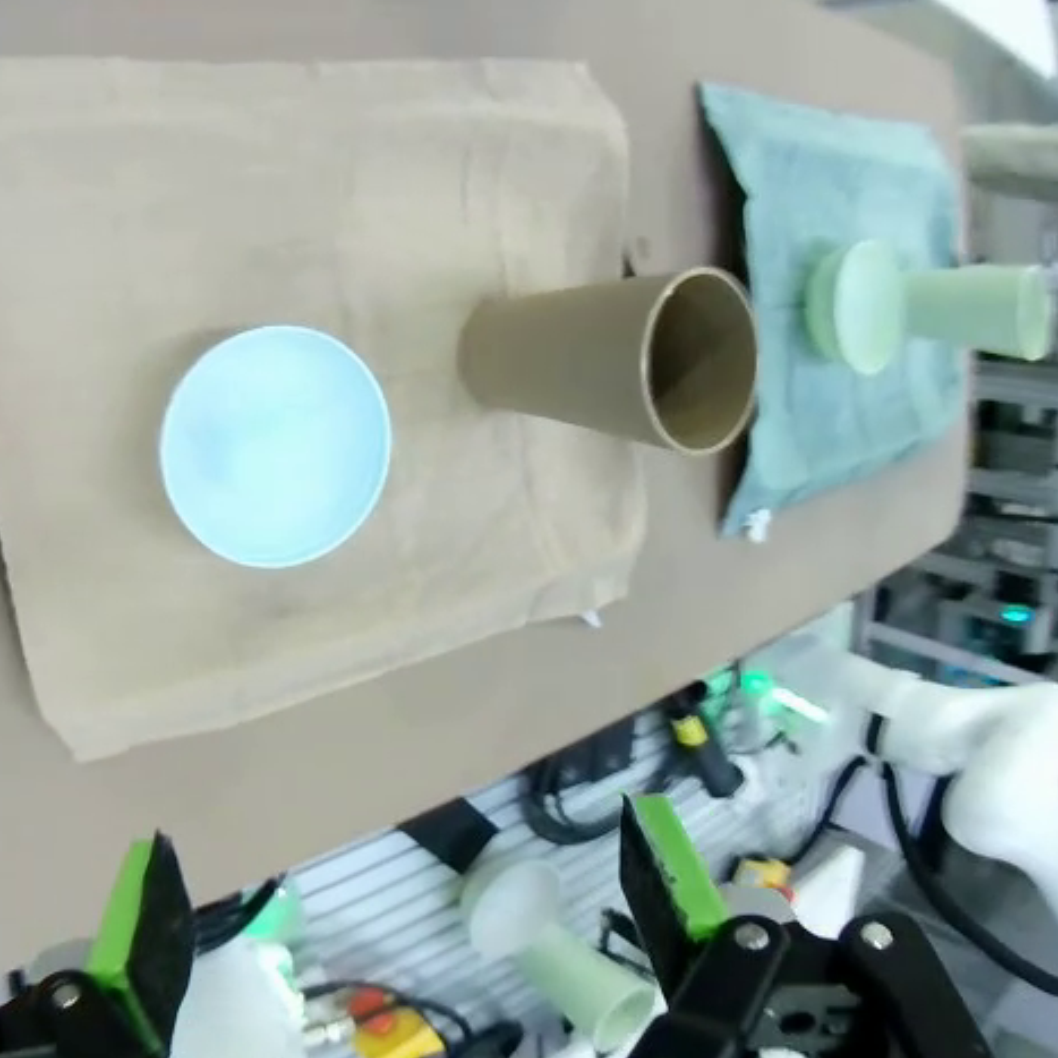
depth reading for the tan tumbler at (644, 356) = 13.4 inches
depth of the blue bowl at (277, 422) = 15.1 inches
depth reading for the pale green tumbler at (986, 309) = 24.3 inches
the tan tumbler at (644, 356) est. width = 2.8 inches
